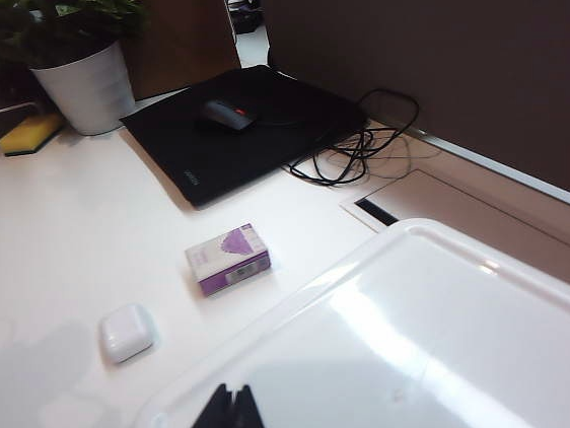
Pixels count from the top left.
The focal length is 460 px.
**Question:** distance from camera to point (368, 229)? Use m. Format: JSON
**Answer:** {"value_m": 0.48}

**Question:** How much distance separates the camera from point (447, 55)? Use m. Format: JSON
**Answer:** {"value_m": 0.47}

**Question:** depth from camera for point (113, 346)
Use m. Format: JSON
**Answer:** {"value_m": 0.40}

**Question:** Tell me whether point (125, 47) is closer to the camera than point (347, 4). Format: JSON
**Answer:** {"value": false}

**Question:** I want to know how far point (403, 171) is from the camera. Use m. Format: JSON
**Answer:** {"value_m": 0.55}

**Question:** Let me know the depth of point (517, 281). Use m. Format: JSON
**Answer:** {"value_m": 0.19}

